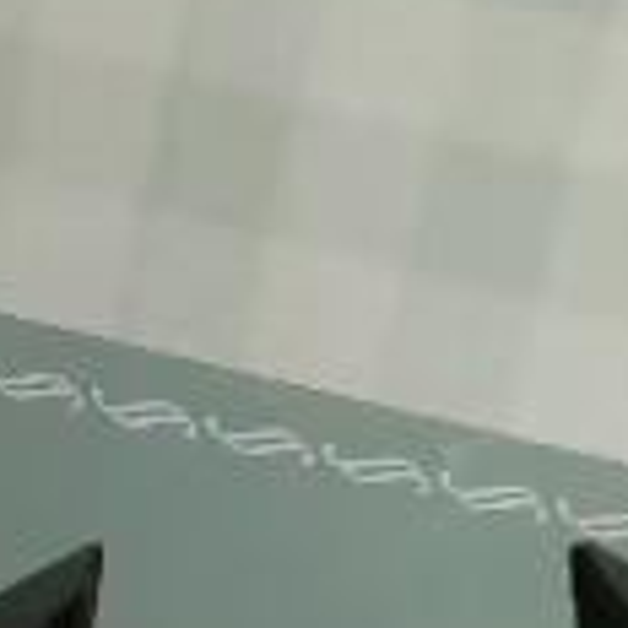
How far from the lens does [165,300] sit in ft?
1.221

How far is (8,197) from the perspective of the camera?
14.66 inches

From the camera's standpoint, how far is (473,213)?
360mm

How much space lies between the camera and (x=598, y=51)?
351mm

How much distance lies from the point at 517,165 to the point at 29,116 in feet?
0.471

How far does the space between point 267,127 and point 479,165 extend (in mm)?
62

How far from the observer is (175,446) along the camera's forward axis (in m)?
0.378

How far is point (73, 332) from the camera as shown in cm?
37.6

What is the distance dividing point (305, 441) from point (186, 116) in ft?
0.337

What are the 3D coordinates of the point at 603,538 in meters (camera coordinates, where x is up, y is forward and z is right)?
(-0.067, 0.370, 0.087)

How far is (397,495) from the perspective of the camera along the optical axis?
37.4cm

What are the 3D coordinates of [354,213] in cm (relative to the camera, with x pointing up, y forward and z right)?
(2.9, 36.3, 1.2)

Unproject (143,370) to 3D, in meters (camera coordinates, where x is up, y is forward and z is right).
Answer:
(-0.017, 0.376, -0.052)

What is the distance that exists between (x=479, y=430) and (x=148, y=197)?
0.120 meters

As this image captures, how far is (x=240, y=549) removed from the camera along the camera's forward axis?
0.380 meters

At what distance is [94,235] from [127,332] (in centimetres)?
3.1

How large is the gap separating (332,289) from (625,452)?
99mm

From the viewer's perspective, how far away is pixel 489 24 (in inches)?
13.86
